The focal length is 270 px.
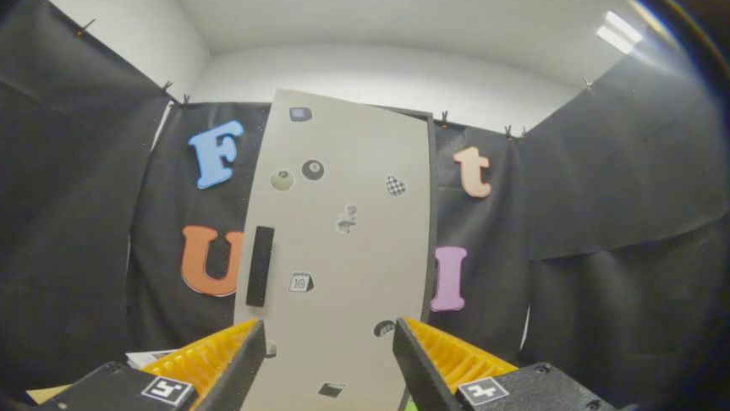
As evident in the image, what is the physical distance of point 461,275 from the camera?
3.605ft

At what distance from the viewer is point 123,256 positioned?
0.768 metres

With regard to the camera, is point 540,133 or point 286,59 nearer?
point 540,133

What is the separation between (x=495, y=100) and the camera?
1.771 m

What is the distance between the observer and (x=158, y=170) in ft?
3.080

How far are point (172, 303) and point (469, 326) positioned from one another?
1.269 m

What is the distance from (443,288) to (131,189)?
1421mm

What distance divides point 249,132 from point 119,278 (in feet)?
3.121

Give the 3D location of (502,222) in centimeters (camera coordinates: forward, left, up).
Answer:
(115.5, -64.5, -8.5)

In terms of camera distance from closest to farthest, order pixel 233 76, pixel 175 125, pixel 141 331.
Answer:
pixel 141 331 < pixel 175 125 < pixel 233 76

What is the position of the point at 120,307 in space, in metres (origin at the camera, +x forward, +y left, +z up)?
(0.693, 0.985, -0.485)

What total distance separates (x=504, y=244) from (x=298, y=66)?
6.453 feet

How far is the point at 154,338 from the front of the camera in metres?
0.739

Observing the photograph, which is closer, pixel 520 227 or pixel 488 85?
pixel 520 227

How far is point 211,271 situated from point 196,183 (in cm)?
44.2

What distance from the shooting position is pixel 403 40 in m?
1.870

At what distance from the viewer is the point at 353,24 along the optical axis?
1705 mm

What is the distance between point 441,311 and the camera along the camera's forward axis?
106.1cm

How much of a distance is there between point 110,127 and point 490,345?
1.956m

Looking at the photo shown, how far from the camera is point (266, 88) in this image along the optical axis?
5.683 feet

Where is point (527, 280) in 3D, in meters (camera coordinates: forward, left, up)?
(1.067, -0.782, -0.385)

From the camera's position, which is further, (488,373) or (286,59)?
(286,59)

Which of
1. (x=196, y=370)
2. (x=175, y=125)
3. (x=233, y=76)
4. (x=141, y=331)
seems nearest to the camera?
(x=196, y=370)
